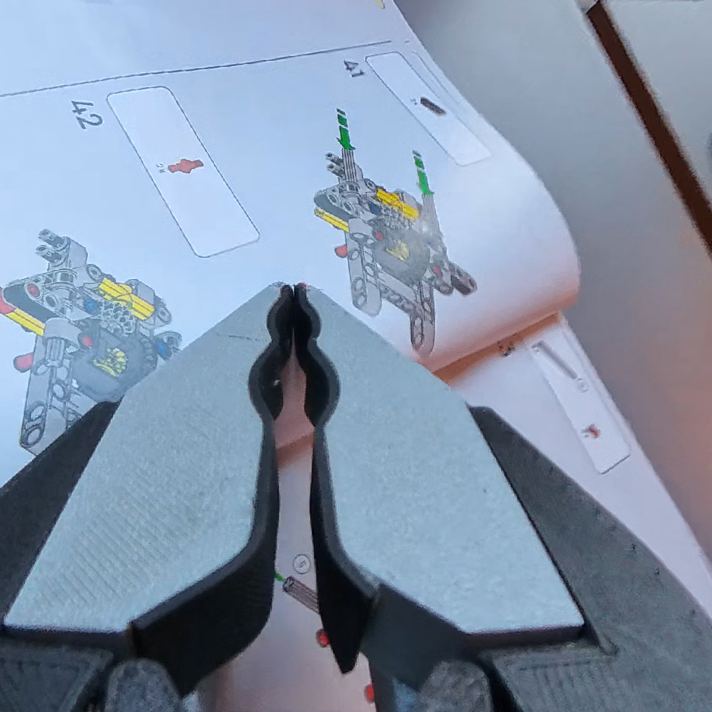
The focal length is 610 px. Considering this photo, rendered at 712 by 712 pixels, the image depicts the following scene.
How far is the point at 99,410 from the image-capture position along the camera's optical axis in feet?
0.299

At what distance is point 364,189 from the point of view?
0.589 feet

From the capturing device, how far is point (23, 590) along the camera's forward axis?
2.55 inches

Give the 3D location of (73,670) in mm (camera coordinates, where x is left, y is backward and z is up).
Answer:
(28, -58, -31)

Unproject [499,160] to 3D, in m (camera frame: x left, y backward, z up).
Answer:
(-0.046, -0.207, 0.065)

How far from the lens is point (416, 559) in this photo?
7.3cm

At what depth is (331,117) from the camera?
18.7 cm

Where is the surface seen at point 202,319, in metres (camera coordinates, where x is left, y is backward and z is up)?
(0.037, -0.141, 0.009)

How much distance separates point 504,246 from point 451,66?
0.298 feet

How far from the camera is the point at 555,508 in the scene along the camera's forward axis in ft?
0.270

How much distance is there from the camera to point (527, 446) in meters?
0.092

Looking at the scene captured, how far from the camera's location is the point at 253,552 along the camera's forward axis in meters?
0.072

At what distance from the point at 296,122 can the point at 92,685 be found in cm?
16.0

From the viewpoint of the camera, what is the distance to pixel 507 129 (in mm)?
241
